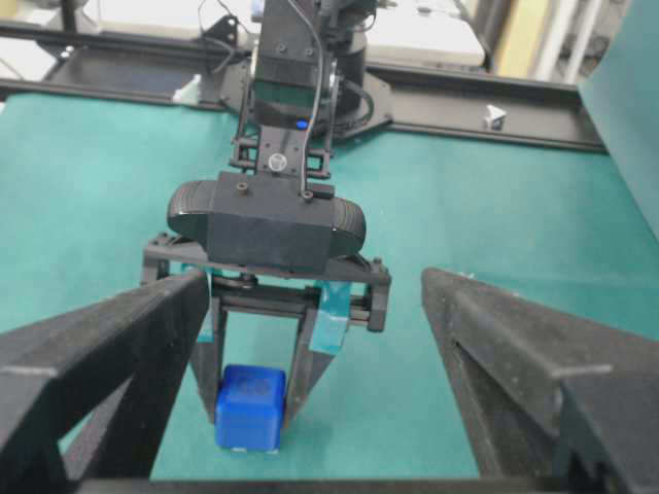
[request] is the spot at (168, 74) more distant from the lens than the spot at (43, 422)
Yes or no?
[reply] Yes.
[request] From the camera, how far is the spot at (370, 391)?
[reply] 43 cm.
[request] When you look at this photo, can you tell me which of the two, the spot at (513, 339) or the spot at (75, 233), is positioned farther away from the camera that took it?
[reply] The spot at (75, 233).
